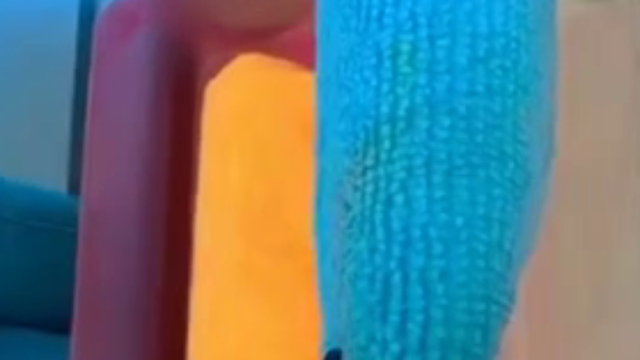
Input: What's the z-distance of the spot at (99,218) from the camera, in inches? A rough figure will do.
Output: 15 in
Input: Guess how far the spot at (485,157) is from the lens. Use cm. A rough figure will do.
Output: 9 cm
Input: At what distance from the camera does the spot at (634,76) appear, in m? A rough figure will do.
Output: 0.29 m
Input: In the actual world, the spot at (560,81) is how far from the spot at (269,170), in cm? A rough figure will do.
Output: 13 cm
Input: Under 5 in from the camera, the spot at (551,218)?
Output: no
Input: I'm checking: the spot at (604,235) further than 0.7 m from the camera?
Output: no
